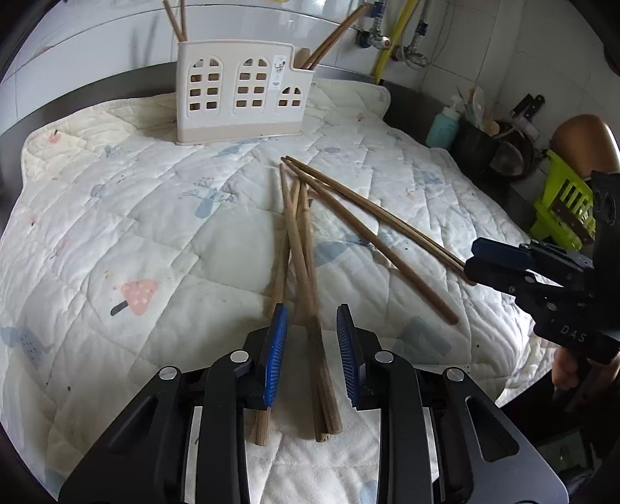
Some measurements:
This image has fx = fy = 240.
Comparing the teal bottle at [444, 128] and the cream utensil holder at [242, 91], the smaller distance from the camera belongs to the cream utensil holder.
For the quilted mat at [116, 233] versus the surface at [302, 394], the deeper object is the quilted mat at [116, 233].
In this image, the depth of the surface at [324, 130] is roughly 14.8 inches.
